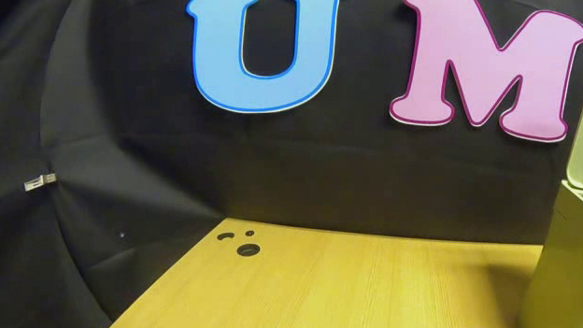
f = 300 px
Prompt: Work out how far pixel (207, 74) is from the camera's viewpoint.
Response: 55.6 cm.

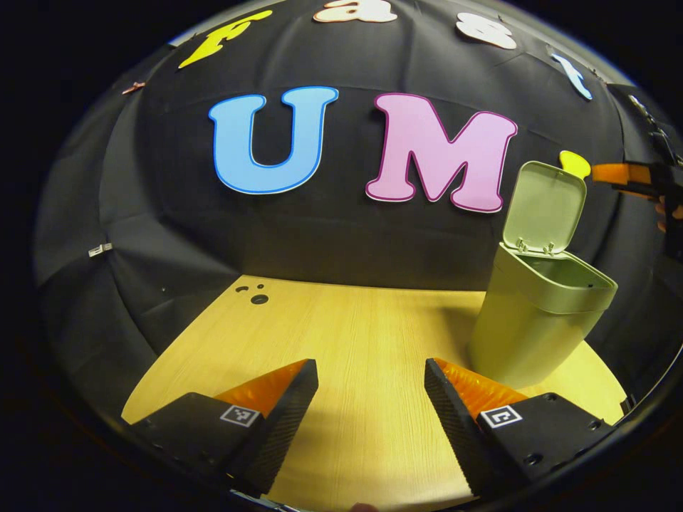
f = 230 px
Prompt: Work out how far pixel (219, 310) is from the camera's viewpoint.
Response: 55.0 cm.

